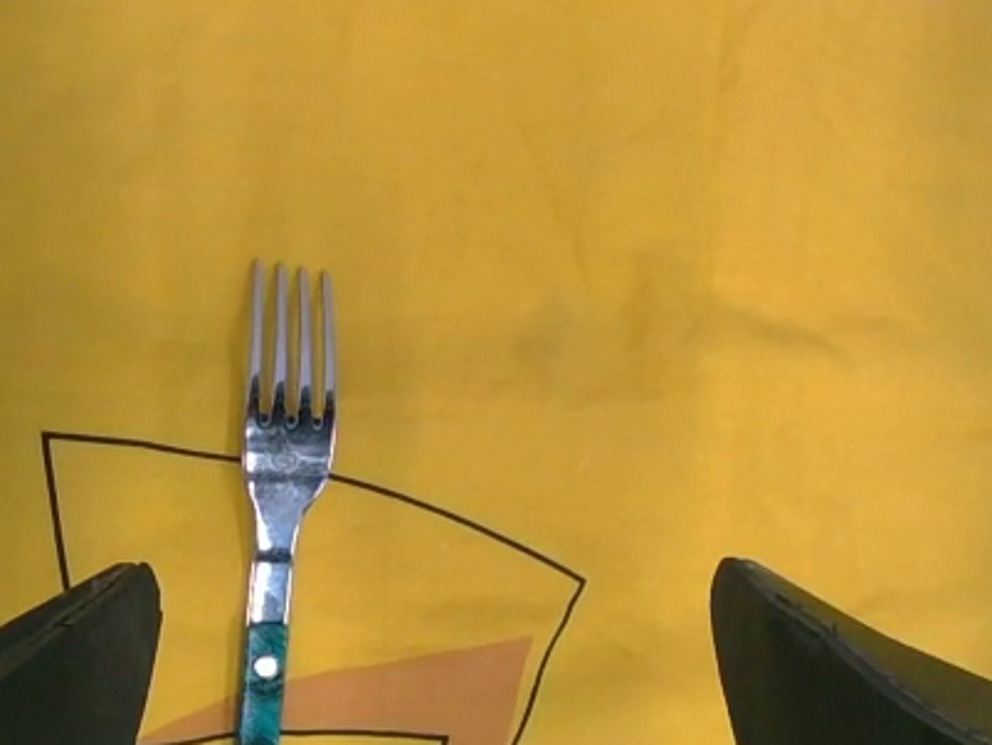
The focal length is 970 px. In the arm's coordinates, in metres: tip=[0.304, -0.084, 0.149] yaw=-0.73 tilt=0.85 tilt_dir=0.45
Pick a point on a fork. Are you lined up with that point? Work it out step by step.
Fork: pixel (289, 432)
Spot straight below the gripper: (259, 488)
Gap right in the image: about 0.009 m
Gap up in the image: about 0.014 m
Image right, in the arm's axes = (cos(yaw), sin(yaw)) = (cos(-0.73), sin(-0.73)) = (0.745, -0.667)
Image up, in the arm's axes = (-sin(yaw), cos(yaw)) = (0.667, 0.745)
Move = gap right * image right + gap up * image up = 0.009 * (0.745, -0.667) + 0.014 * (0.667, 0.745) = (0.016, 0.004) m
Goal = tip + move = (0.304, -0.084) + (0.016, 0.004) = (0.320, -0.080) m
Distance to move = sqrt(0.016^2 + 0.004^2) = 0.016 m
Lined up (within 0.02 m)? 0.016 < 0.02, so yes
